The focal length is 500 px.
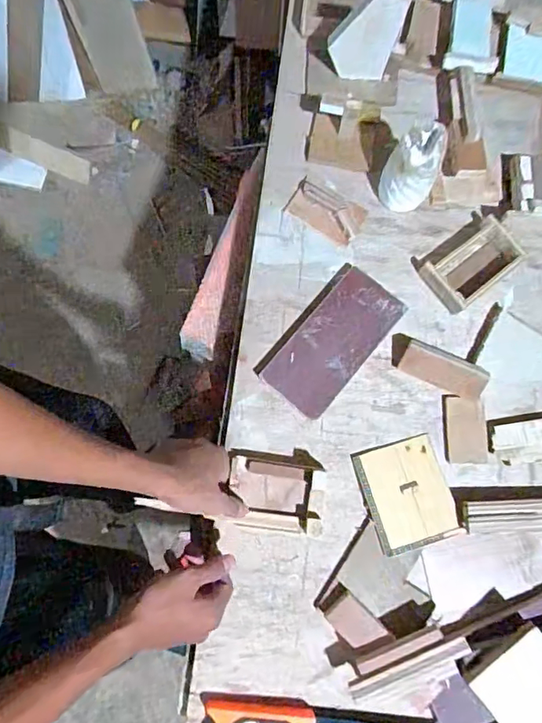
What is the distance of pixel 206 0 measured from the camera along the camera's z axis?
4.684 feet

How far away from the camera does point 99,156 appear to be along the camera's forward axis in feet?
4.896

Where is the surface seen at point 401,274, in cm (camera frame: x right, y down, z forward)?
(17.6, -11.7, 67.1)

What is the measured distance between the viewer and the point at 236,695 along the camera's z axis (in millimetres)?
566

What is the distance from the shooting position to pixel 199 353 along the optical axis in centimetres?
73.8

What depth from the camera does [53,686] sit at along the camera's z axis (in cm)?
39.5

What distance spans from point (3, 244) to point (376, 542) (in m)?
1.426

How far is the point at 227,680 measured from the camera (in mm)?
572

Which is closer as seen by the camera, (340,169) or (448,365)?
(448,365)

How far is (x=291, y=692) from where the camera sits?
56.4cm

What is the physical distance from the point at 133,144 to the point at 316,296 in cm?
114.3

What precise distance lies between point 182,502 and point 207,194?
1.189 m

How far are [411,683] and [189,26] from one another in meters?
1.737

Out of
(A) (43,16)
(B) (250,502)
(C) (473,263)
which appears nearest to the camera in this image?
(B) (250,502)

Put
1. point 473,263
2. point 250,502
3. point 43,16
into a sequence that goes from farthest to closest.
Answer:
point 43,16
point 473,263
point 250,502

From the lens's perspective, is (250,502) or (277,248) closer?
(250,502)

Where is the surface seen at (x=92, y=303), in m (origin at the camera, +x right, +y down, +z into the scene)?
(-0.536, -0.173, 1.492)

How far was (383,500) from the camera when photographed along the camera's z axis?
0.605 m

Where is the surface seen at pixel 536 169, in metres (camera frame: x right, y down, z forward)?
(0.368, -0.265, 0.687)

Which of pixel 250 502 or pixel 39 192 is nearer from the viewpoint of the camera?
pixel 250 502

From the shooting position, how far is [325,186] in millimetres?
687

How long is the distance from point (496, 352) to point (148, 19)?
1.524 metres

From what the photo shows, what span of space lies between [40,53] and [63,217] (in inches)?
19.10
